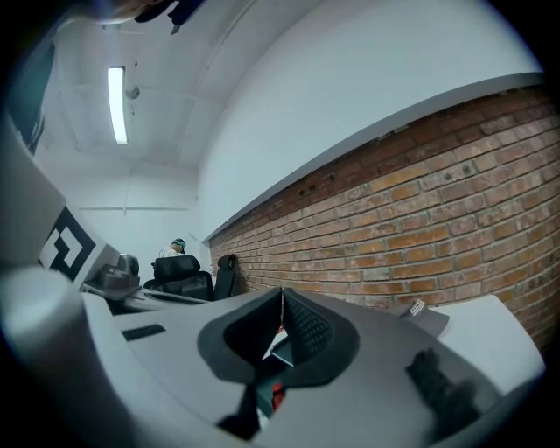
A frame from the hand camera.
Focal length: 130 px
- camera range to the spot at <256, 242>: 42.4 inches
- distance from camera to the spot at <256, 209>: 42.1 inches
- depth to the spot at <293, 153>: 22.9 inches
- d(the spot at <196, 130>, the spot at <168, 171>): 46.7 inches
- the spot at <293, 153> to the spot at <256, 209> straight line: 23.4 inches
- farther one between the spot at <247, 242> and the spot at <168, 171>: The spot at <168, 171>
